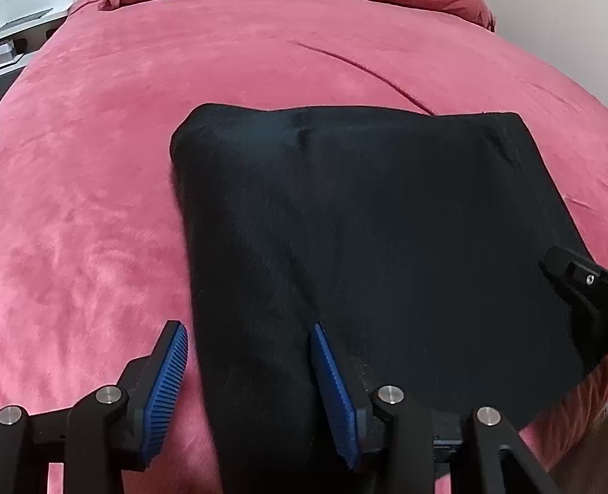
I want the one farther from the camera, the spot at pixel <151, 446> or the spot at pixel <177, 259>. Format: JSON -> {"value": "spot at pixel <177, 259>"}
Is the spot at pixel <207, 331> nearer the camera than the spot at pixel <533, 149>, or is it the reverse? Format: JSON -> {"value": "spot at pixel <207, 331>"}
Guess how far the spot at pixel <49, 384> is from the lens. Measure in m. Format: JSON -> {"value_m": 0.134}
Estimate the distance from the camera to the spot at pixel <8, 64>. Measure in m. Format: JSON -> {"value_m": 0.953}
Distance, the spot at pixel <49, 384> to the spot at pixel <533, 149> (m)? Format: JSON -> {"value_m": 0.370}
